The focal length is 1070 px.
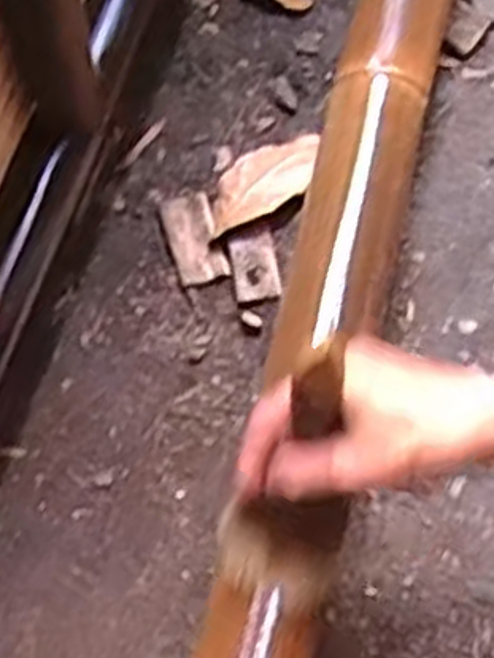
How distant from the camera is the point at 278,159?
0.807 meters

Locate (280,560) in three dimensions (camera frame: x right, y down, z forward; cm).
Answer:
(1.9, 13.0, 61.4)

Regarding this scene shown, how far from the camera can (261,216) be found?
786mm

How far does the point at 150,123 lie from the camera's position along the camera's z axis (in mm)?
836

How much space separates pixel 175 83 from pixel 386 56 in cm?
18.5

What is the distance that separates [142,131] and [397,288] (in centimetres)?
23.7

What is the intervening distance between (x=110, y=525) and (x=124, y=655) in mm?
80

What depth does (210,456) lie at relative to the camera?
28.53 inches

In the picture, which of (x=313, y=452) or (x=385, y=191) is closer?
(x=313, y=452)

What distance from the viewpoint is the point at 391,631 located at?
678 millimetres

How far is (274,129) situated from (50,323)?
0.783ft

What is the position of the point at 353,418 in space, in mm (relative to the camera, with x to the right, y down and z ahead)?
(51, 43, 519)

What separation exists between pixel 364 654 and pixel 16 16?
443 mm

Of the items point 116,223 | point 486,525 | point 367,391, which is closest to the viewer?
point 367,391

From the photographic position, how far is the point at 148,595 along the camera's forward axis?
0.691 m

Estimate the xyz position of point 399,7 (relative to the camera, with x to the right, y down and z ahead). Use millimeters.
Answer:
(112, -237, 776)

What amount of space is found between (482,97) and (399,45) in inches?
4.34

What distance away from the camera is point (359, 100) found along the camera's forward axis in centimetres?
73.5

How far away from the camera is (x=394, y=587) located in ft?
2.256

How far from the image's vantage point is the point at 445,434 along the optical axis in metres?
0.490

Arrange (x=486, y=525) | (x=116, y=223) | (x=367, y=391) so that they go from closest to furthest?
(x=367, y=391) < (x=486, y=525) < (x=116, y=223)

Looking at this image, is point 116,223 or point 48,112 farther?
point 116,223

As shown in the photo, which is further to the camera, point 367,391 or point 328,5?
point 328,5
